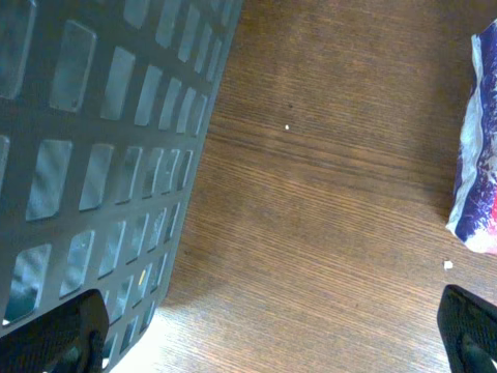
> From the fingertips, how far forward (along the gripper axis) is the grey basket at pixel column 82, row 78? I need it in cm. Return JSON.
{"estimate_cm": 4.6}
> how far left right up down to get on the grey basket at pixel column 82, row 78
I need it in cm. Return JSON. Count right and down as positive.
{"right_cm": -6.4, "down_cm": -5.6}
